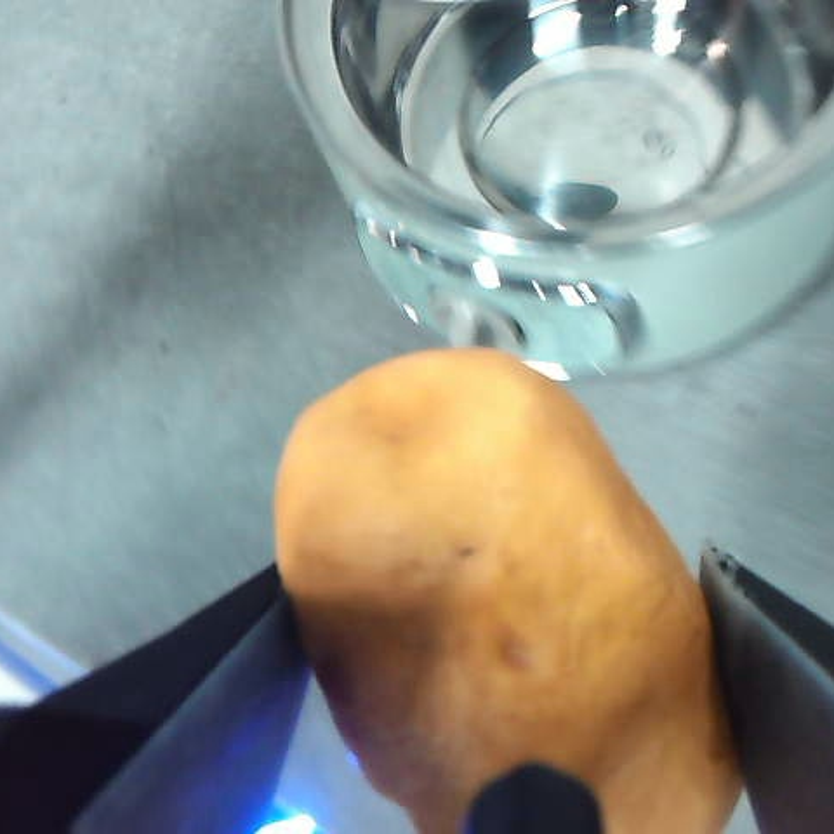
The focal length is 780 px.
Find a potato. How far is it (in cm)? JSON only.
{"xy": [503, 615], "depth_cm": 9.3}
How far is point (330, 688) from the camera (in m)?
0.104
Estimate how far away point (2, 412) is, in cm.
42.3
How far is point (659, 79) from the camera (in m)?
0.396
